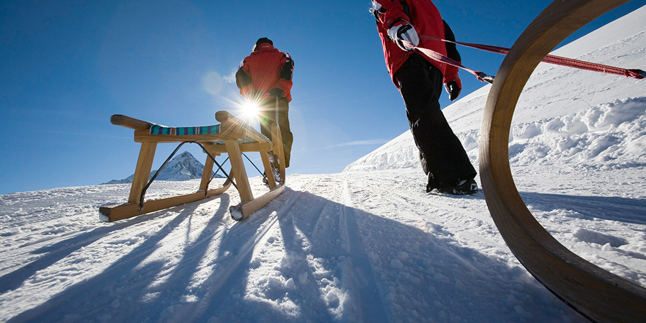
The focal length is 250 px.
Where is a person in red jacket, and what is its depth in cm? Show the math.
Location: (269, 88)
Opposite edges: (258, 40), (287, 166)
Apparent size = √((287 − 258)² + (166 − 40)²) = 129 px
Real size ≈ 159.8 cm
Depth = focal length × real size ÷ apparent size = 250 × 159.8 ÷ 129 = 309.7 cm
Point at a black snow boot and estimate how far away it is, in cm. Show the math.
Location: (461, 188)
Opposite edges: (438, 190), (477, 185)
Apparent size = √((477 − 438)² + (190 − 185)²) = 39 px
Real size ≈ 25.9 cm
Depth = focal length × real size ÷ apparent size = 250 × 25.9 ÷ 39 = 166.0 cm
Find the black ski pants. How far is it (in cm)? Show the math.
Location: (432, 123)
Opposite edges: (409, 57), (453, 183)
Apparent size = √((453 − 409)² + (183 − 57)²) = 133 px
Real size ≈ 92.1 cm
Depth = focal length × real size ÷ apparent size = 250 × 92.1 ÷ 133 = 173.1 cm
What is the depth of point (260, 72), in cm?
304.4
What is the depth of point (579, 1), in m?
0.619
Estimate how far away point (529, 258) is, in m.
0.681
